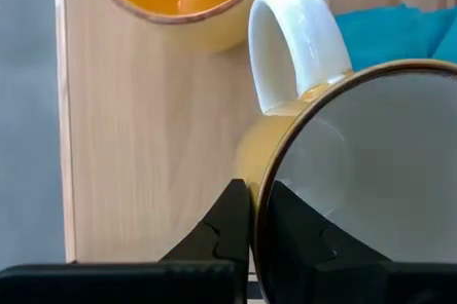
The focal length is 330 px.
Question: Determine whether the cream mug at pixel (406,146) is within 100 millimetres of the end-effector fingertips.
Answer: Yes

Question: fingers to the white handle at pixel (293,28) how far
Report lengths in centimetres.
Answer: Estimated at 5.5 centimetres.

